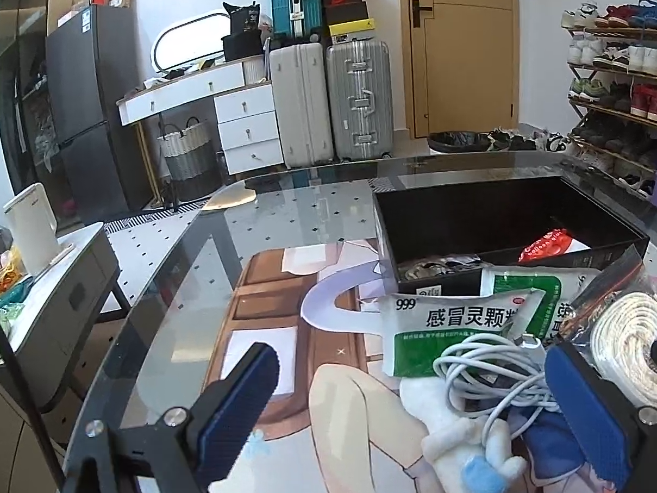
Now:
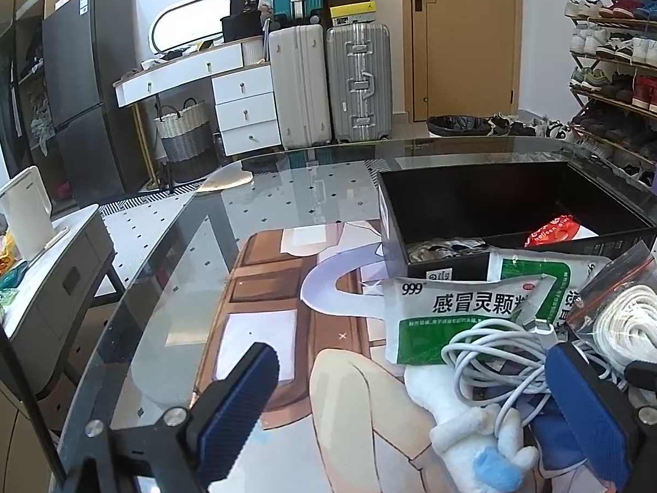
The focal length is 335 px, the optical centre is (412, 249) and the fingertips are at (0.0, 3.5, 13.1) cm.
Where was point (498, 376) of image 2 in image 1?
[490, 389]
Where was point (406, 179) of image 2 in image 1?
[399, 199]
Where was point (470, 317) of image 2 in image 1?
[462, 331]
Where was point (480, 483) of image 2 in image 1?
[468, 491]
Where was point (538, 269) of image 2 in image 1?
[529, 283]
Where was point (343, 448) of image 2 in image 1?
[340, 458]
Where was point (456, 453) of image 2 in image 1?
[446, 461]
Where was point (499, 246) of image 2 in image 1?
[492, 262]
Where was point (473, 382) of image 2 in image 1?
[465, 394]
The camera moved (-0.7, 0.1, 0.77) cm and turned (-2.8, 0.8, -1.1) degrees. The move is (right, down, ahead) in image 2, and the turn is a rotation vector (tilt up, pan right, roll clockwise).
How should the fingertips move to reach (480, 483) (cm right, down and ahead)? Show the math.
Same point in image 1: (468, 491)
Lens distortion: too large to triangulate
Estimated depth ≈ 11.6 cm
Right of the camera ≈ 2.9 cm
Down from the camera ≈ 10.0 cm
From the fingertips = (right, down, depth) - fingertips = (2.9, 10.0, 11.6) - (0.0, 3.5, 13.1) = (2.9, 6.5, -1.5) cm
Is that point where the fingertips would close? no
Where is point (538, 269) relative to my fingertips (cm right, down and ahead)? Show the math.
Same point in image 1: (529, 283)
Lens distortion: too large to triangulate
Estimated depth ≈ 15.9 cm
Right of the camera ≈ 6.3 cm
Down from the camera ≈ 1.0 cm
From the fingertips = (right, down, depth) - fingertips = (6.3, 1.0, 15.9) - (0.0, 3.5, 13.1) = (6.3, -2.5, 2.8) cm
Is that point where the fingertips would close? no
